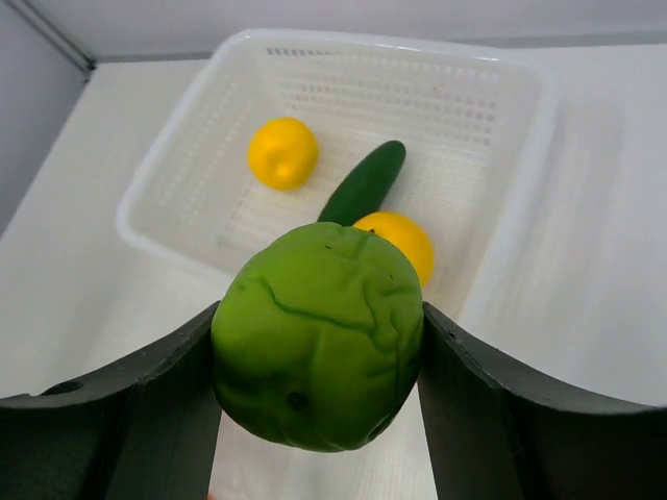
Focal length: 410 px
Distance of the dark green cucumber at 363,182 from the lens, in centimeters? approx. 37.6 cm
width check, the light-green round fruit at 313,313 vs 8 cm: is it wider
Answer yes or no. no
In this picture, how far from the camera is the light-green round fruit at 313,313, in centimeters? approx. 10.1 cm
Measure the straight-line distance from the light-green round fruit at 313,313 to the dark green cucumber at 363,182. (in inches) approx. 11.3 in
